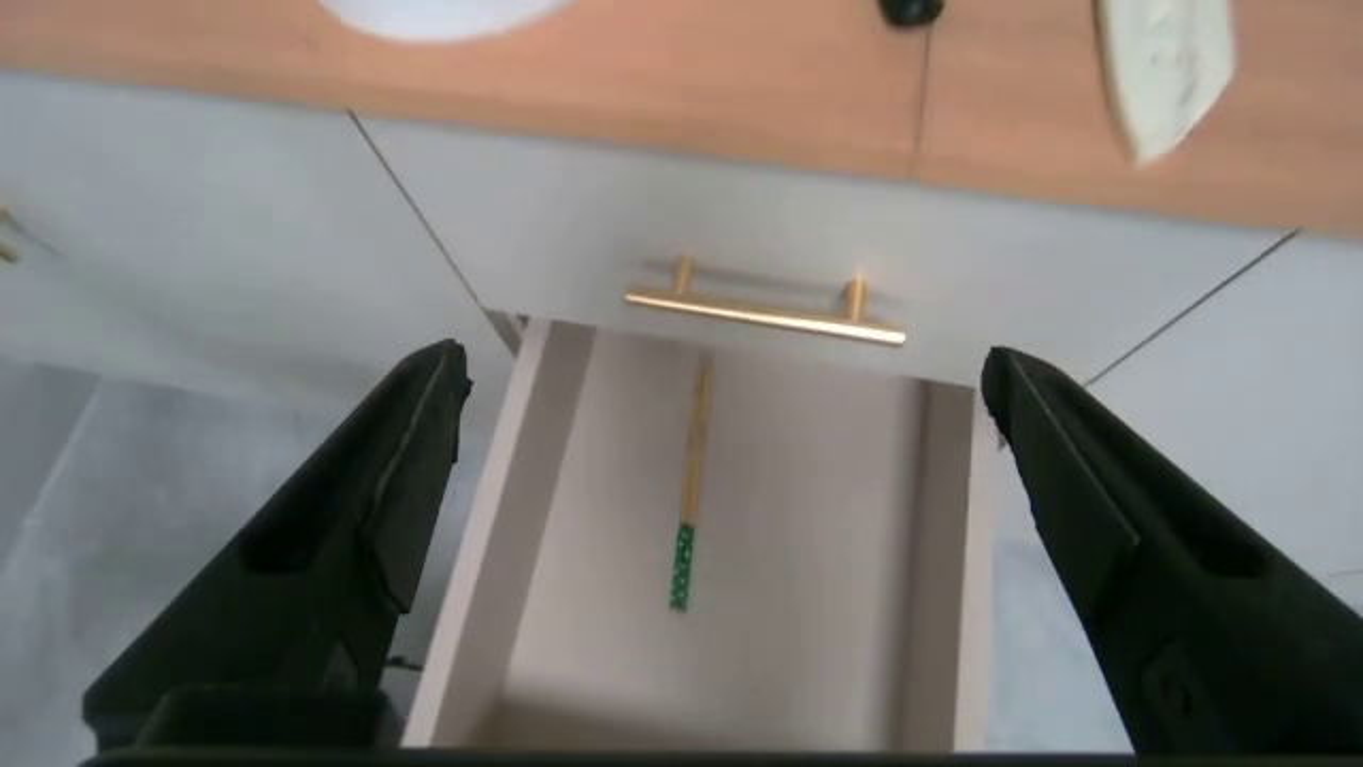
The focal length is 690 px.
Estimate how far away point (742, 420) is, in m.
0.684
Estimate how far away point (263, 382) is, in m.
0.793
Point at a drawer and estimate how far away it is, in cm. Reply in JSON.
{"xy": [820, 657], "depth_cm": 60.1}
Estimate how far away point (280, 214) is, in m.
0.406
